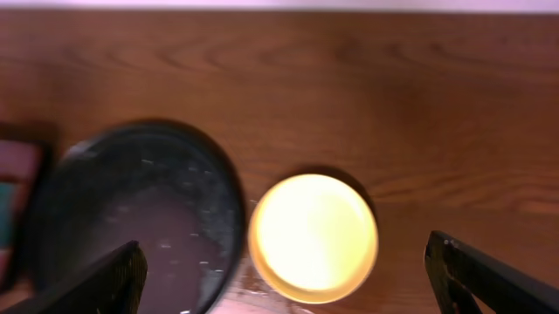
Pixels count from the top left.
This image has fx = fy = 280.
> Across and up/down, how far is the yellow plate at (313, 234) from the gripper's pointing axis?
In the gripper's frame, pointing the fingers straight at the yellow plate at (313, 234) calls for a shift of 5.4 cm to the right and 22.4 cm down.
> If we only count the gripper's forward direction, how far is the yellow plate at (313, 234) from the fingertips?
The along-axis distance from the fingertips to the yellow plate at (313, 234) works out to 28.0 cm.
